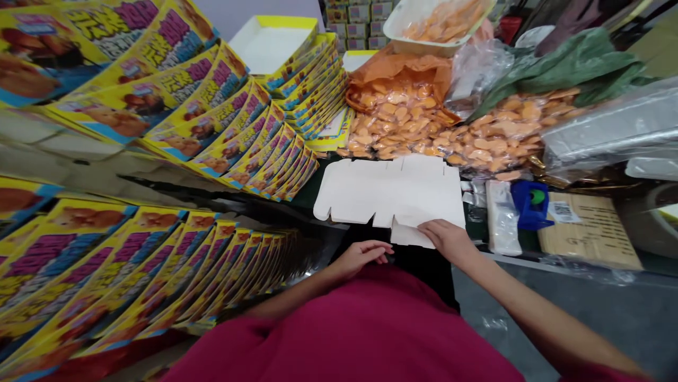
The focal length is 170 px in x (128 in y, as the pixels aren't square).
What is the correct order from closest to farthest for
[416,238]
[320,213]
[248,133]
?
1. [248,133]
2. [416,238]
3. [320,213]

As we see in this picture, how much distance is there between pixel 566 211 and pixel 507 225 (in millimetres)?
204

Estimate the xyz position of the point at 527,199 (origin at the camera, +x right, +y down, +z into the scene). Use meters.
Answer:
(0.528, 0.032, 0.406)

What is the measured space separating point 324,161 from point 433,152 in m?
0.423

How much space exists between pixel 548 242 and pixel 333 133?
2.677 ft

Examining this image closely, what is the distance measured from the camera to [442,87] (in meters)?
0.513

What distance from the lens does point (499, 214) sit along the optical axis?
40.7 centimetres

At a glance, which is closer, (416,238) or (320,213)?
(416,238)

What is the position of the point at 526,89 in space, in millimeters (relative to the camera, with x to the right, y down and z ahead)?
(600, -433, 456)

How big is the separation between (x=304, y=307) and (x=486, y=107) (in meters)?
0.844

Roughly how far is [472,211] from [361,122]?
0.592 meters

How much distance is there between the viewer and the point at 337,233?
1.225 meters

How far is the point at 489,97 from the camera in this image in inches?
18.54

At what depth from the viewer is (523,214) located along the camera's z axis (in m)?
0.390

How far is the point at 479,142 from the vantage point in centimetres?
52.3

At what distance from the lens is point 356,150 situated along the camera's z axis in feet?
2.091

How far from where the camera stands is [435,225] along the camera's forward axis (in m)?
0.290

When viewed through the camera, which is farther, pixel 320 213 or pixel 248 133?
pixel 320 213

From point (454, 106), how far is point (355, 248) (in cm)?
75.1

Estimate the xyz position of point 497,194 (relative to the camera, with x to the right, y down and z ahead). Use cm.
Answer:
(48.4, 1.4, 45.5)

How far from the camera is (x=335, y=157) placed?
2.212ft

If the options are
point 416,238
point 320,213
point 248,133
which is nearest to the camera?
point 248,133
